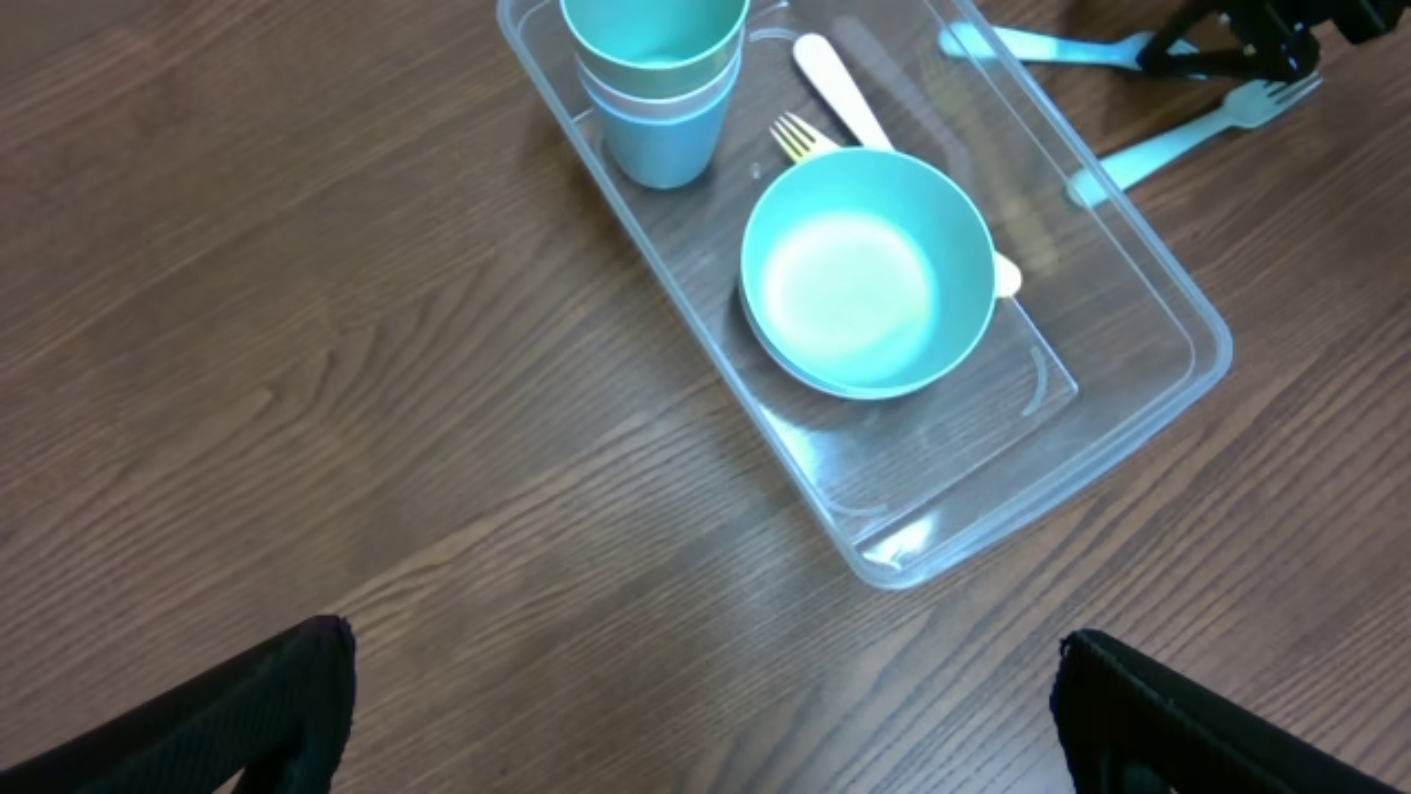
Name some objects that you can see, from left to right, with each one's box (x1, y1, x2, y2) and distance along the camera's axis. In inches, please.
1. clear plastic bin: [498, 0, 1232, 589]; 13.5 in
2. turquoise bowl: [562, 0, 750, 99]; 13.7 in
3. plastic cup: [580, 57, 741, 190]; 13.5 in
4. turquoise bowl: [741, 148, 997, 399]; 14.8 in
5. cream fork: [769, 112, 1023, 298]; 16.2 in
6. white plastic utensil: [791, 33, 895, 150]; 16.3 in
7. white plastic utensil: [939, 22, 1197, 71]; 12.9 in

